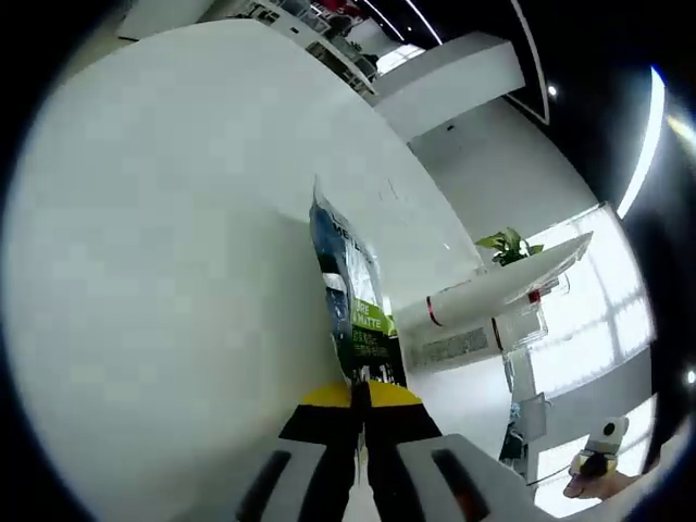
The white table located at [163, 239] — depth? approximately 7.5 cm
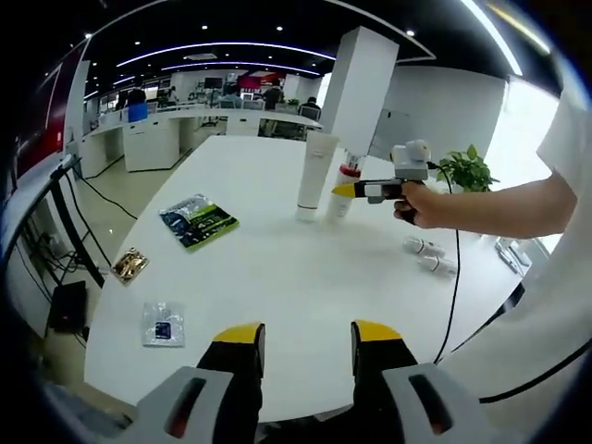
The tall white tube located at [314, 176] — depth? approximately 35.8 cm
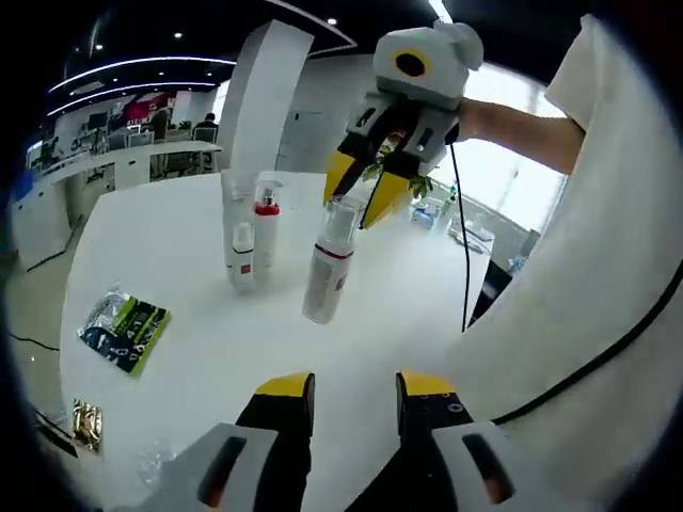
The white table located at [204, 374] — depth? approximately 20.0 cm
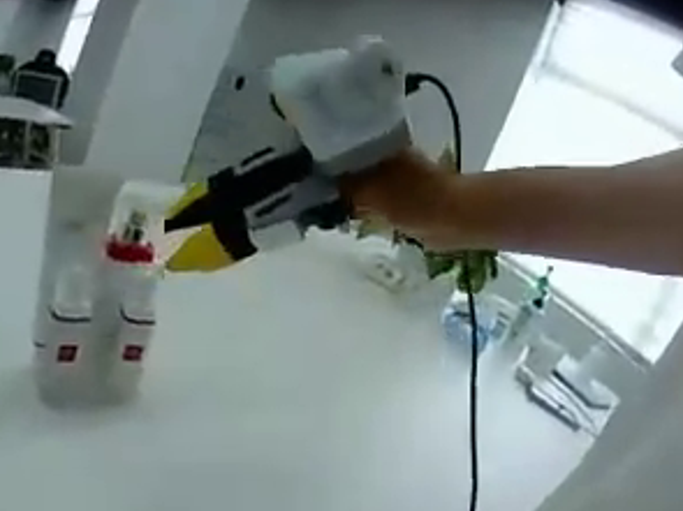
The round white table located at [223, 484] — depth? approximately 33.7 cm
